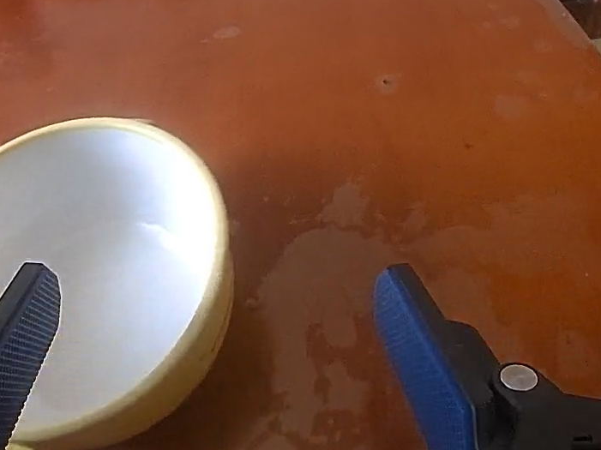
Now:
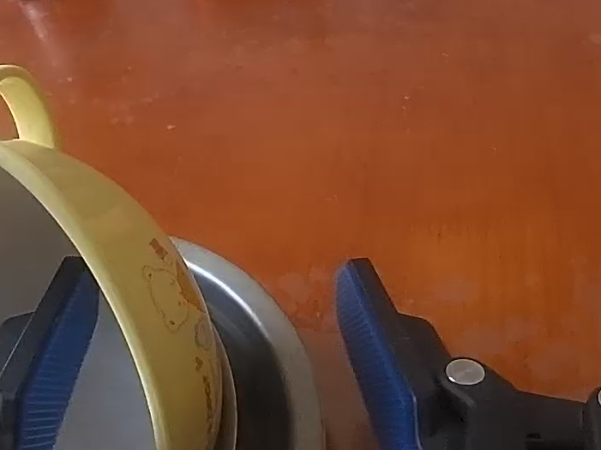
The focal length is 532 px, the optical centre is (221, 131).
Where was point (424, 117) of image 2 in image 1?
hidden
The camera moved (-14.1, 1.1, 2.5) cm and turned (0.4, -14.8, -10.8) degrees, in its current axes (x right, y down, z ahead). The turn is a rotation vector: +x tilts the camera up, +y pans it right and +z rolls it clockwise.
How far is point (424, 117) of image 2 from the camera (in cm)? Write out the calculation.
In image 1: hidden, so can't triangulate
Depth by eye ~ 25.0 cm
